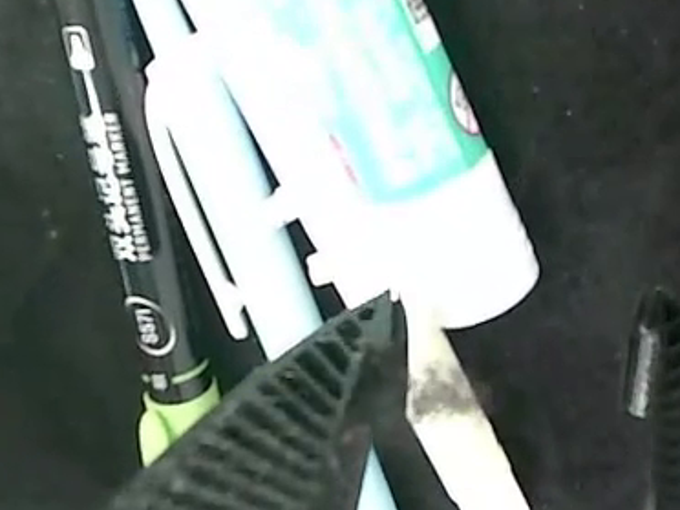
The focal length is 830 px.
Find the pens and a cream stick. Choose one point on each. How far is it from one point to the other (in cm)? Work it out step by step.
Pens: at (240, 238), depth ≈ 13.0 cm
Cream stick: at (448, 457), depth ≈ 14.9 cm
Gap in the image plane ≈ 5.1 cm
Depth gap = 14.9 - 13.0 = 1.9 cm
Total distance = sqrt(gap in the image plane^2 + depth gap^2) = sqrt(5.1^2 + 1.9^2) = 5.4 cm
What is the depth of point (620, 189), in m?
0.13
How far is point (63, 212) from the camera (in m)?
0.14
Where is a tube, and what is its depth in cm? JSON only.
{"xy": [331, 19], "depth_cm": 10.8}
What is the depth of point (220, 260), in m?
0.14
